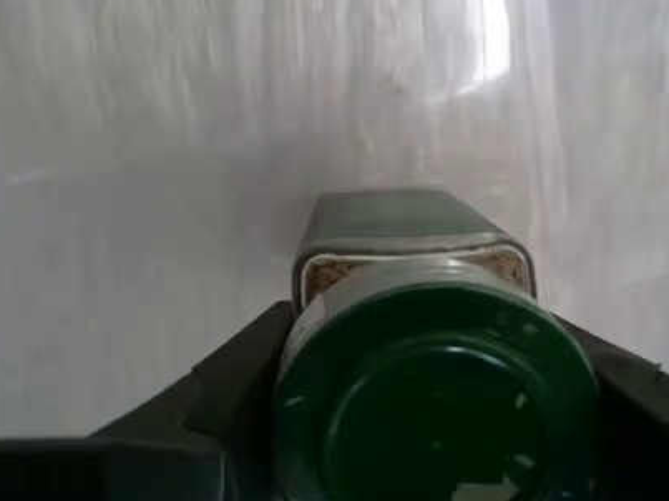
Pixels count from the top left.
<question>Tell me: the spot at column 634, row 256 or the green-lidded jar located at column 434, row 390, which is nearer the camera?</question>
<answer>the green-lidded jar located at column 434, row 390</answer>
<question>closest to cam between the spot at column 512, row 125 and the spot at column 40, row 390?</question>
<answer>the spot at column 512, row 125</answer>
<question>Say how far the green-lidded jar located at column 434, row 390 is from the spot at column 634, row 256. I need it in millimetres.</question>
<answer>133 millimeters</answer>
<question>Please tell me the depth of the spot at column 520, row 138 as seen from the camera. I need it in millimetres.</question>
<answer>165 millimeters</answer>
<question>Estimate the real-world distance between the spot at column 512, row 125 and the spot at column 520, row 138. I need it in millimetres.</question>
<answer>5 millimeters</answer>
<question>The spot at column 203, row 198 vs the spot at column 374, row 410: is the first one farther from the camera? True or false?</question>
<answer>true</answer>
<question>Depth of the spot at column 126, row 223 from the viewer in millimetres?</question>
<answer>179 millimeters</answer>
